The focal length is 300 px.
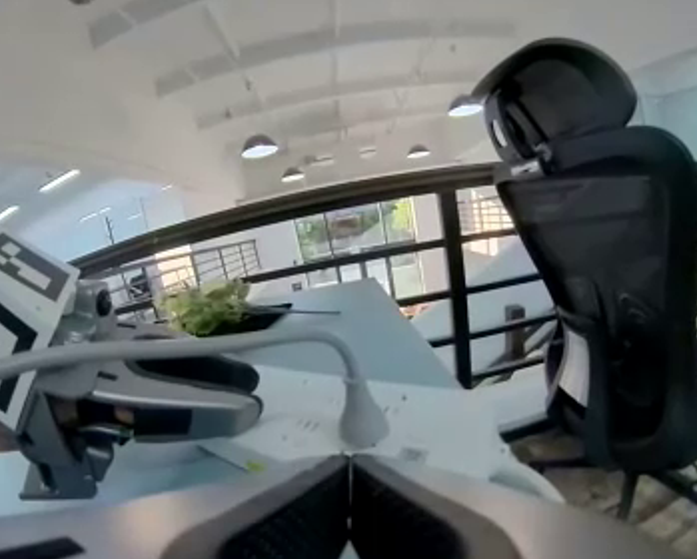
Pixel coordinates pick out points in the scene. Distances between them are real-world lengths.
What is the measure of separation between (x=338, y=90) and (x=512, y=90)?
5.36 meters

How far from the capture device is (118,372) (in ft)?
0.48

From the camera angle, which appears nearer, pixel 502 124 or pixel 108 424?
pixel 108 424

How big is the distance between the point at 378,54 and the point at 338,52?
0.65 meters

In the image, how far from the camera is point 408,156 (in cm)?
623.8

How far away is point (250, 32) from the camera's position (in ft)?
10.92

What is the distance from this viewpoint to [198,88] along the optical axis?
13.206 feet

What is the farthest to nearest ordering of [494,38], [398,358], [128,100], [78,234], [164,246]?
[78,234]
[494,38]
[128,100]
[164,246]
[398,358]

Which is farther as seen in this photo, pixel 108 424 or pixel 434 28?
pixel 434 28

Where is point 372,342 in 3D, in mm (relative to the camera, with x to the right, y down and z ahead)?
(30, 79, 368)

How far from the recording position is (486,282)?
1017mm

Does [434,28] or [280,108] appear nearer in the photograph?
[434,28]

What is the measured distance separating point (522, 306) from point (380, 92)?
4.60 metres

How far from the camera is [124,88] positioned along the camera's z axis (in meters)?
3.28

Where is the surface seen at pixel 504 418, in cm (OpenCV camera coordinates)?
(61.9, 54.5, 103.8)

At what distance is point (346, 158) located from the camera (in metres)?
6.43

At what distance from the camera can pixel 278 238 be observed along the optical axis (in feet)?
21.78

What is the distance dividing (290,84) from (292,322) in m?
5.30

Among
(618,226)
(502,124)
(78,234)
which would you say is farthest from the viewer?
(78,234)

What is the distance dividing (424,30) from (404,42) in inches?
13.68

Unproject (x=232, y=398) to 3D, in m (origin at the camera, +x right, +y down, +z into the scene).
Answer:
(-0.072, 0.072, 0.170)

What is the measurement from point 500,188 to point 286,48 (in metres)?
4.47

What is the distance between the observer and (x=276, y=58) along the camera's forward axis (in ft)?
12.36
